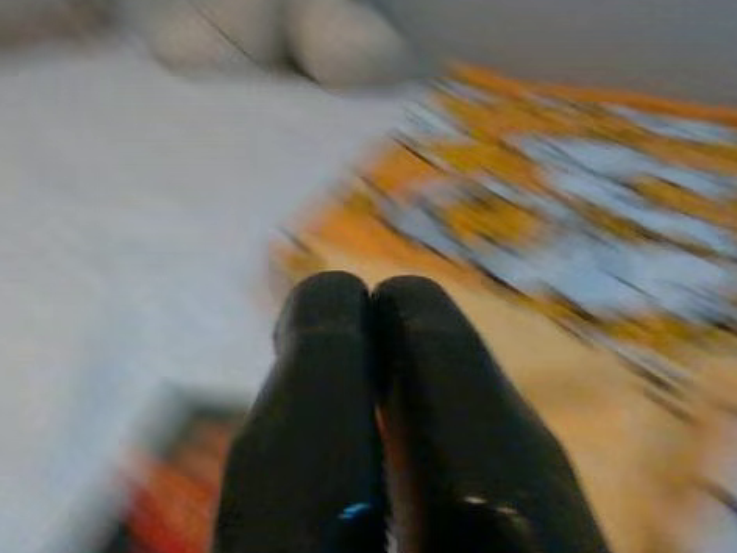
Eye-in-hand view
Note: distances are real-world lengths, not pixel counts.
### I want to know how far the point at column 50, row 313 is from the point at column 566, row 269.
39.3cm.

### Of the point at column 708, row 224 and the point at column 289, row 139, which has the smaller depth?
The point at column 708, row 224.

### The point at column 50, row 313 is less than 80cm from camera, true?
Yes.

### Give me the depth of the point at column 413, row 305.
8.9cm.

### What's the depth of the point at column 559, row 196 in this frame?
68.7cm.

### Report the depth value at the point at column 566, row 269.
52.6cm.

